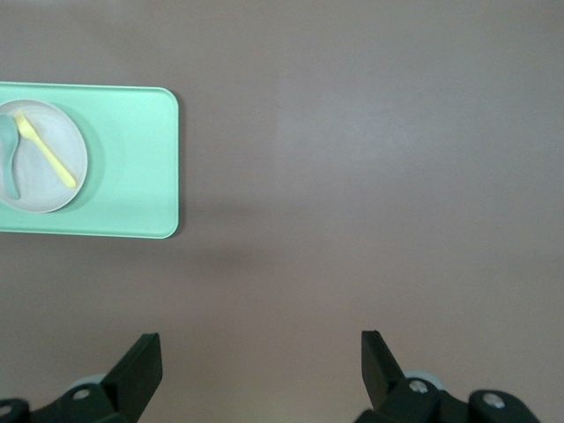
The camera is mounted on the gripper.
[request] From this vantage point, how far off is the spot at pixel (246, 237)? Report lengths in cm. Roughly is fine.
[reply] 63 cm
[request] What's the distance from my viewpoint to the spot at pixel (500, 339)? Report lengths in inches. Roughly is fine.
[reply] 25 in
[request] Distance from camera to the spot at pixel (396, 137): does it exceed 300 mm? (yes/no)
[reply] Yes
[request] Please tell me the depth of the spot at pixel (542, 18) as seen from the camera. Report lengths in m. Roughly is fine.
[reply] 0.55 m
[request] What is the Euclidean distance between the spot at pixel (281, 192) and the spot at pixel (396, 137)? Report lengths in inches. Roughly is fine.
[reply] 9 in
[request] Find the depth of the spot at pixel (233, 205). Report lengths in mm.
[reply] 620 mm
